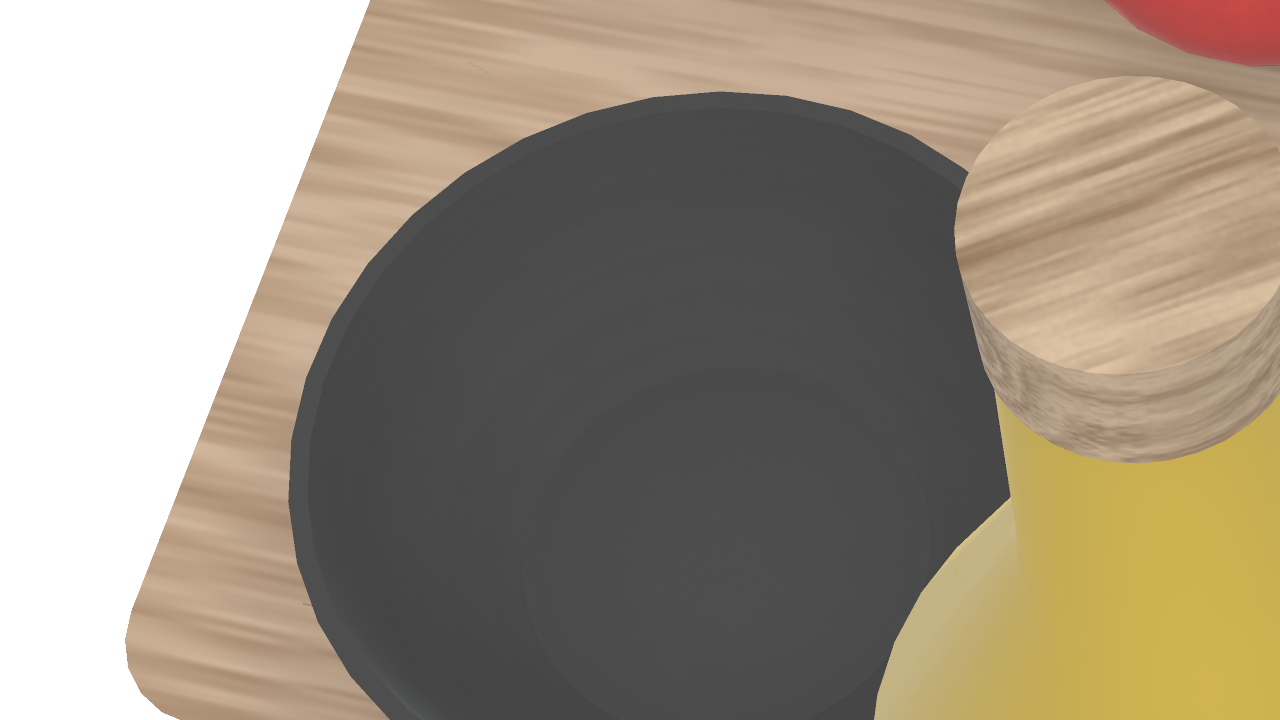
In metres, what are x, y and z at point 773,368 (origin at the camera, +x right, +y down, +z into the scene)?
(0.021, 0.001, 0.744)

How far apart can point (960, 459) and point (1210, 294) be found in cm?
32.5

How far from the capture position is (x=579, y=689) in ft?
2.37

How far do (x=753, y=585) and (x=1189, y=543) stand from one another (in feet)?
0.99

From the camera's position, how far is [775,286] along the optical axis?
74.1 cm

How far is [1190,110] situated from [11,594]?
4.132 feet

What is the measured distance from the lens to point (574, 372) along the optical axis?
744mm

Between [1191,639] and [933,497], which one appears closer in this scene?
[1191,639]

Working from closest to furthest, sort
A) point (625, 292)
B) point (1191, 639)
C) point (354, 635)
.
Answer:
point (1191, 639) → point (354, 635) → point (625, 292)

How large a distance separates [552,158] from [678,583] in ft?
0.23

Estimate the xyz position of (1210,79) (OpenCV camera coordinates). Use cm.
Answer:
(9.4, -4.6, 76.0)

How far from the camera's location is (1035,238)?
406 mm

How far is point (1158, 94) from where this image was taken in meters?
0.41

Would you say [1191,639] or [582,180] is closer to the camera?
[1191,639]

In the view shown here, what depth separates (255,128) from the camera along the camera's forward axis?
170.9 cm

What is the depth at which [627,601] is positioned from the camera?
0.73 meters

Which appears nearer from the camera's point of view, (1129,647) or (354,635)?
(1129,647)

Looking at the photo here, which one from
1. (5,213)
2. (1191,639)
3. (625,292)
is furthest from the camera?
(5,213)

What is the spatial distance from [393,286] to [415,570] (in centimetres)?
4.4

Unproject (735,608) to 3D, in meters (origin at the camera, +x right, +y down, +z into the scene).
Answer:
(0.015, 0.039, 0.726)

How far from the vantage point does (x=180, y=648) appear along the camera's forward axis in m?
0.74

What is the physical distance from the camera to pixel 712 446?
2.428 ft
